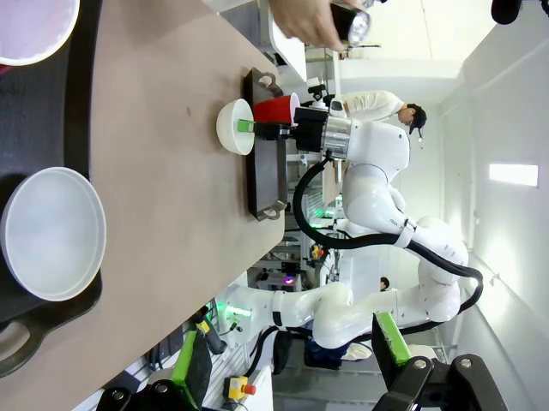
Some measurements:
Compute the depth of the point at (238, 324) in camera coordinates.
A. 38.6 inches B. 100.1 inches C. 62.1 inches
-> A
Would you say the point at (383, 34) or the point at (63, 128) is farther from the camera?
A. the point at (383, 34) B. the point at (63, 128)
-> A
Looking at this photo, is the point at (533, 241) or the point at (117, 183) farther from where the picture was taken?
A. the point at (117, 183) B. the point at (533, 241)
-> B
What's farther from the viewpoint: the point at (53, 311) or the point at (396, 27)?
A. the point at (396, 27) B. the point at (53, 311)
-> A
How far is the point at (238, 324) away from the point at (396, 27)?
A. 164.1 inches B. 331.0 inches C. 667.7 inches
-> A
